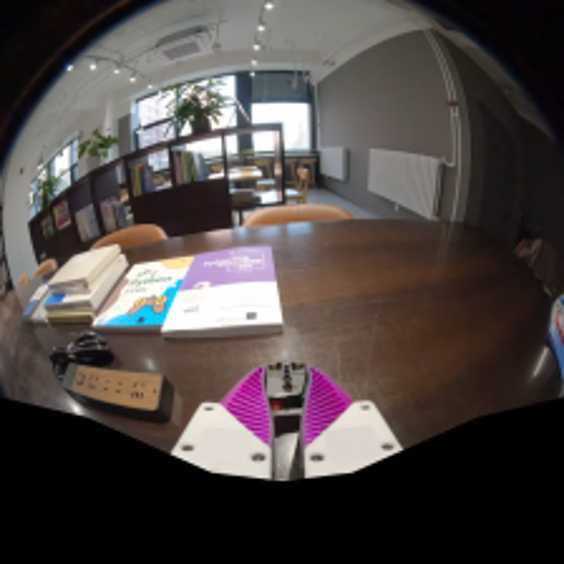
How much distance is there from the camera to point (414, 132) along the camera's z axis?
1832 mm

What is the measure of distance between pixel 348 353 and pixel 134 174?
175.5 centimetres

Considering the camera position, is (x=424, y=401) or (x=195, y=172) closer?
(x=424, y=401)

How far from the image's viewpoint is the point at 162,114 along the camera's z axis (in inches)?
155.57

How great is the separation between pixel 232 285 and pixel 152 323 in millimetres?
162

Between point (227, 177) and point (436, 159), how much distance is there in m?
2.076

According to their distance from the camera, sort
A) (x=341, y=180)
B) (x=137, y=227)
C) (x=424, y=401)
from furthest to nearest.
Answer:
(x=341, y=180) → (x=137, y=227) → (x=424, y=401)

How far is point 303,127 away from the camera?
493.5 centimetres

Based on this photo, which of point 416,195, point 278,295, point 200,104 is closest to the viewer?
point 278,295

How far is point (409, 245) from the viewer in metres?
0.562

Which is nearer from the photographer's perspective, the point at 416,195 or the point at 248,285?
the point at 248,285

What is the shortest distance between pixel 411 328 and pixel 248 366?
0.845 ft

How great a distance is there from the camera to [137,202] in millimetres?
1269

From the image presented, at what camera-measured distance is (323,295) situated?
38.9cm

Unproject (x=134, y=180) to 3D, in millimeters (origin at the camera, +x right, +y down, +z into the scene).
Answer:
(-1104, -757, 1232)

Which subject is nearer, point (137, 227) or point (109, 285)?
point (109, 285)

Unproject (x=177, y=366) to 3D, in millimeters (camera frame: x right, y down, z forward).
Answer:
(-147, 119, 267)

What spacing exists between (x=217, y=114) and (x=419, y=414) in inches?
75.54

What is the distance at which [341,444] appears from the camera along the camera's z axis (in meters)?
0.066

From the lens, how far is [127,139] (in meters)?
3.960

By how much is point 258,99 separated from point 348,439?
6525mm

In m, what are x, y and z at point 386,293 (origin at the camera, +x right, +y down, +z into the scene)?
(0.197, 0.023, 0.386)

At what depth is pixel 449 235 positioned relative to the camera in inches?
25.55
